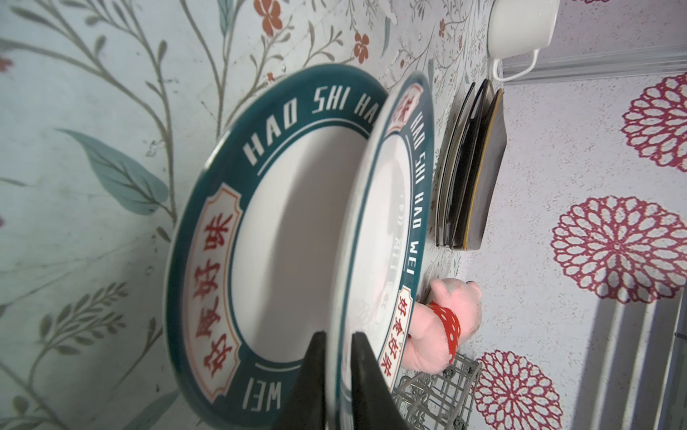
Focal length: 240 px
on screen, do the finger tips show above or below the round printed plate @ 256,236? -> Below
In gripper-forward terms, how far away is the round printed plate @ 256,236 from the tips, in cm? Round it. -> 3 cm
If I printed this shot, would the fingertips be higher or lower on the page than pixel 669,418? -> Higher
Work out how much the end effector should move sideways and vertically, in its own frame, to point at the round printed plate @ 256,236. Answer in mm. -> Left 37 mm / up 28 mm
